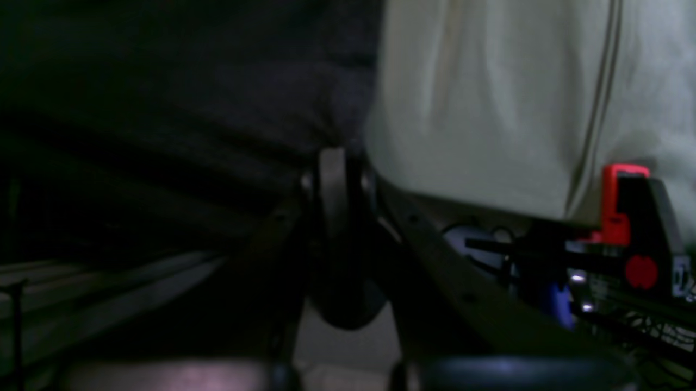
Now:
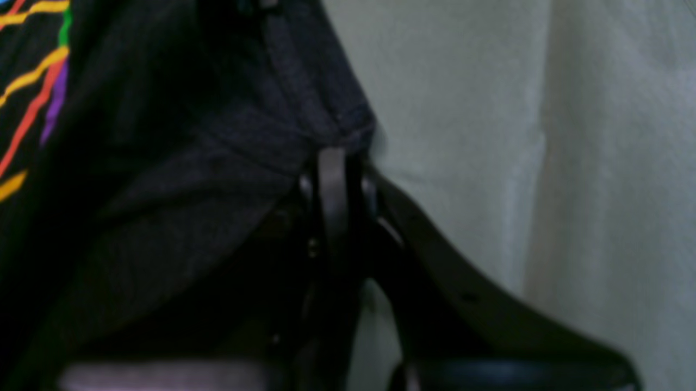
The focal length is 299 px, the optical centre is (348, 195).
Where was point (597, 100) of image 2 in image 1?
out of view
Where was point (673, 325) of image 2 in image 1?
[536, 15]
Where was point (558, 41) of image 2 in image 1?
out of view
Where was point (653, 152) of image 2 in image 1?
out of view
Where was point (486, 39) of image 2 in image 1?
out of view
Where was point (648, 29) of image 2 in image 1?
out of view
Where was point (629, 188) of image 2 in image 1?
out of view
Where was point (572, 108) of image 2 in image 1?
out of view
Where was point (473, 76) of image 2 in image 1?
out of view
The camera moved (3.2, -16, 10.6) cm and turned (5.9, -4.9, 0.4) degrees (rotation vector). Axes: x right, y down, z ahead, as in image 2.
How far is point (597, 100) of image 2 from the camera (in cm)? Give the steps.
Same point in image 1: out of view, so can't triangulate
Depth by eye ≈ 12.4 cm
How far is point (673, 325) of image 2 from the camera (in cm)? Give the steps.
Same point in image 1: (536, 15)
Lens distortion: too large to triangulate
Depth by eye ≈ 11.0 cm
